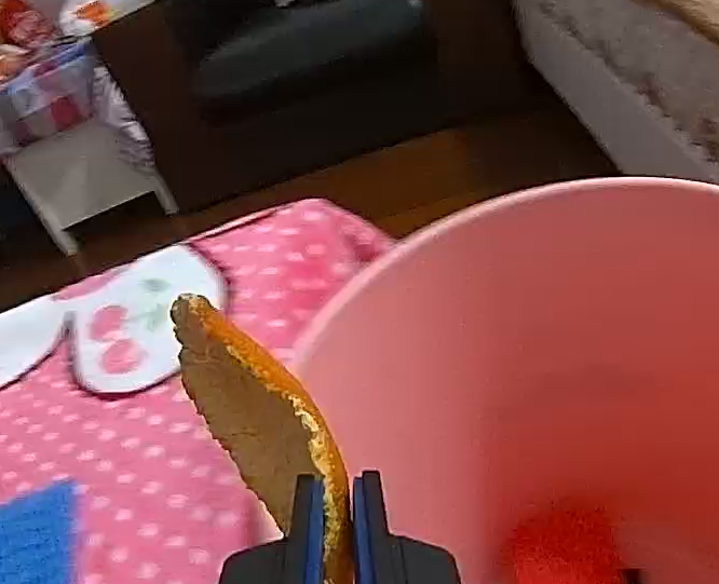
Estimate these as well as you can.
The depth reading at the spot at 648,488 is 34.2 centimeters.
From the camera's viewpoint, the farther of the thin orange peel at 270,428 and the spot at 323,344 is the spot at 323,344.
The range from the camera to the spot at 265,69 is 141.4 centimeters.
